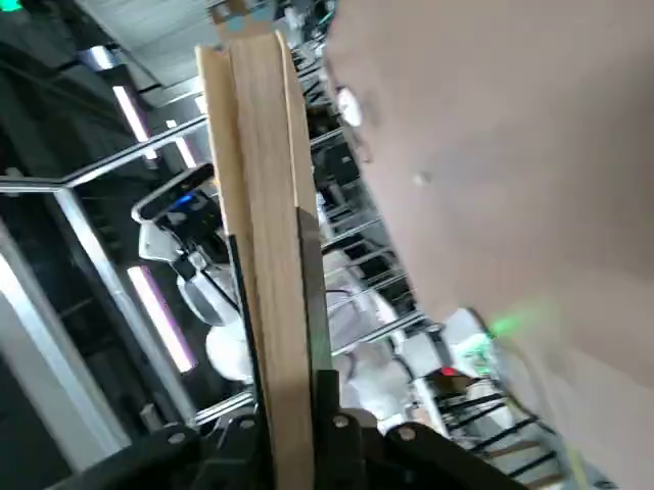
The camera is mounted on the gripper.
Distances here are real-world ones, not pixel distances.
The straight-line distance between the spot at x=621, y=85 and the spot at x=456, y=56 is 12 in.
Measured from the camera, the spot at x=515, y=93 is 22 in away.
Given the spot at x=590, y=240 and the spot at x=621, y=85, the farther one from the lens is the spot at x=590, y=240.
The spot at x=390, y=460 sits 4 in from the camera.
